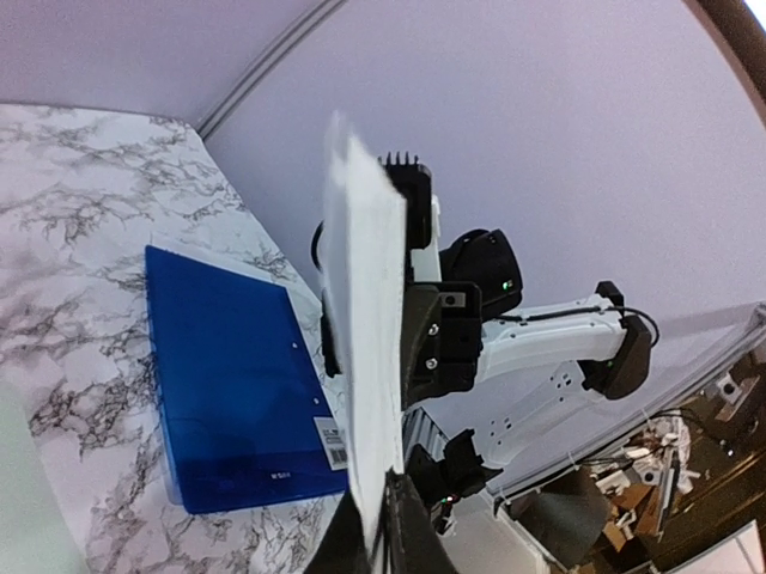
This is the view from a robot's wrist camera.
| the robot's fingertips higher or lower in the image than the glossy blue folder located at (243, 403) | lower |
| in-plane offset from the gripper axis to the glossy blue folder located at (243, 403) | left by 148 mm, then down by 205 mm |
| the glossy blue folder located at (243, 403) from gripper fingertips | 359 mm |
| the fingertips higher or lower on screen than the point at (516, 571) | higher |
